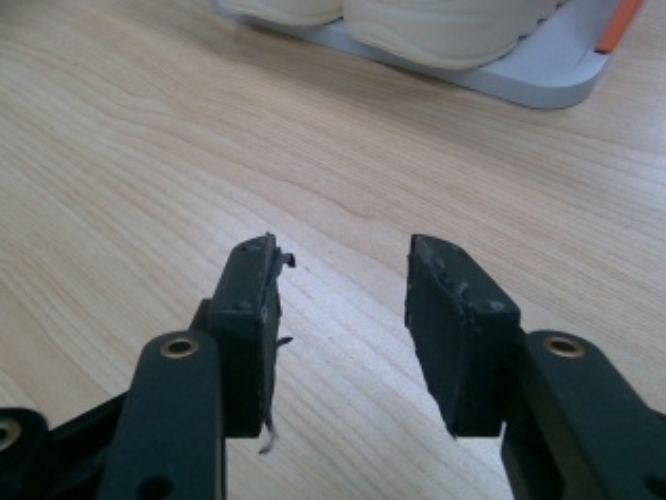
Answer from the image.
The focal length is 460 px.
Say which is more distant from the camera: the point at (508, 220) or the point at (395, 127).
Farther: the point at (395, 127)
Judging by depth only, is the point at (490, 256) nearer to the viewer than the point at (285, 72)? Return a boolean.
True
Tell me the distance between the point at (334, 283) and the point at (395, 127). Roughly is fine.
Straight line: 86 millimetres.
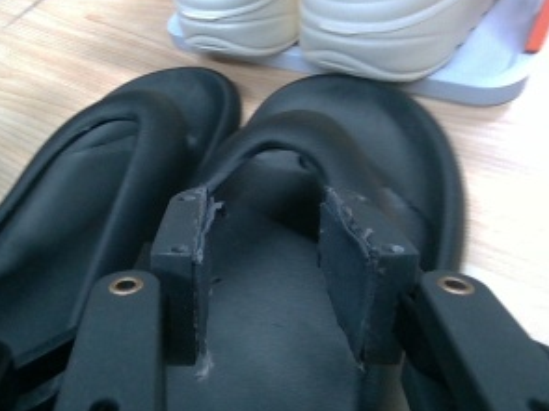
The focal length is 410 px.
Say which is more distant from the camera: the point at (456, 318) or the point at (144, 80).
Farther: the point at (144, 80)
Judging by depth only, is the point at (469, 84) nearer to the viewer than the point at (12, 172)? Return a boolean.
True
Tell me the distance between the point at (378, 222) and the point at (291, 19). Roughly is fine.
Straight line: 190 millimetres.
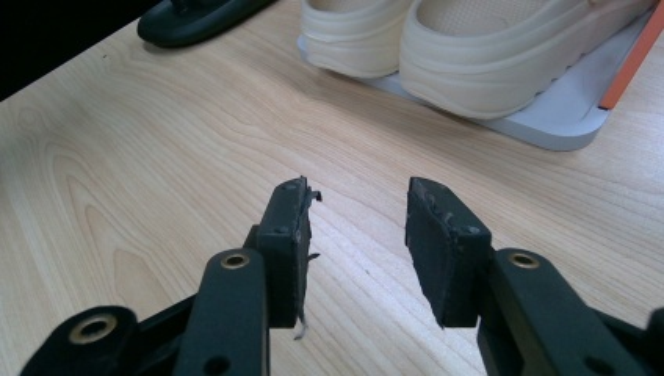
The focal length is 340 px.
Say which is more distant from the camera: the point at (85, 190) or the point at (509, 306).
Farther: the point at (85, 190)
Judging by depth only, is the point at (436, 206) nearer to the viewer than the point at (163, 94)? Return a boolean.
True
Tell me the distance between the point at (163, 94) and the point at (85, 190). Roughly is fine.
Straight line: 113 millimetres.
